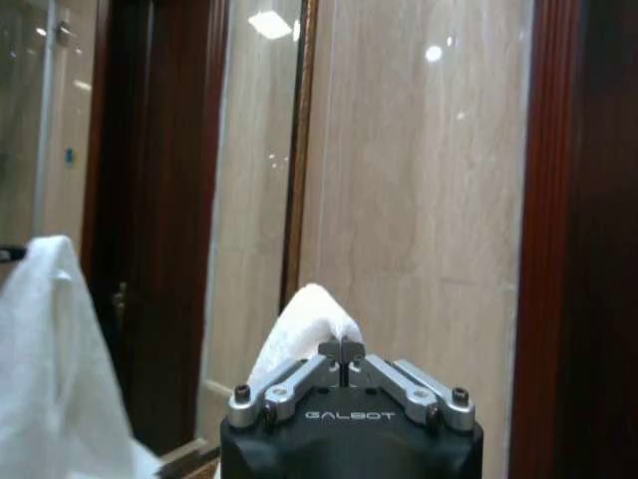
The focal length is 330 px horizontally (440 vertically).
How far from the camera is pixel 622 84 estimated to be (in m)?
0.522

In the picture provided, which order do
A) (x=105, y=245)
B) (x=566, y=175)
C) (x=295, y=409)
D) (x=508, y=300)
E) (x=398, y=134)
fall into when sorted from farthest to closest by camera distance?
(x=105, y=245) > (x=398, y=134) > (x=508, y=300) > (x=566, y=175) > (x=295, y=409)

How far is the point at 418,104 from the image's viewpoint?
642mm

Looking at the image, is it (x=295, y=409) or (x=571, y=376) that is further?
(x=571, y=376)

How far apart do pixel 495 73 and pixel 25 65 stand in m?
2.114

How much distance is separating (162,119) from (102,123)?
270 mm

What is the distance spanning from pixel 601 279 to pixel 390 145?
40.4 cm

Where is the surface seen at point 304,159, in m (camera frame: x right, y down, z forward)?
(-0.035, -0.120, 0.633)

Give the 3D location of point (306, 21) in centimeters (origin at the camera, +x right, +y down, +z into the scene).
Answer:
(-3.1, -32.6, 64.0)

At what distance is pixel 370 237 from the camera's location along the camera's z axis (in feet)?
2.197

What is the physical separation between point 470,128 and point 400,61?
18.4 cm

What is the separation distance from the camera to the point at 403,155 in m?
0.649

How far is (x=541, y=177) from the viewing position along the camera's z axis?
49.8cm

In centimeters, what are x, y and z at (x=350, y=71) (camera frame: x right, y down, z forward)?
(6.3, -28.7, 73.0)

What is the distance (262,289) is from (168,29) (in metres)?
0.939

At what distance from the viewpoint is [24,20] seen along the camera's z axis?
1600mm

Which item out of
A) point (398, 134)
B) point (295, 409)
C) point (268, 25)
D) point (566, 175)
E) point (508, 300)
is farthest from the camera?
point (268, 25)

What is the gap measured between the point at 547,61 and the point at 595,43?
0.089 m

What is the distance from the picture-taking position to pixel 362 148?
698 millimetres

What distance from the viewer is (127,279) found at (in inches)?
50.17

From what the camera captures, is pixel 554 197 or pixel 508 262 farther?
pixel 508 262

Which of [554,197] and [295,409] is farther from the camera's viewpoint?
[554,197]

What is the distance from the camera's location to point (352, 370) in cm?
15.9
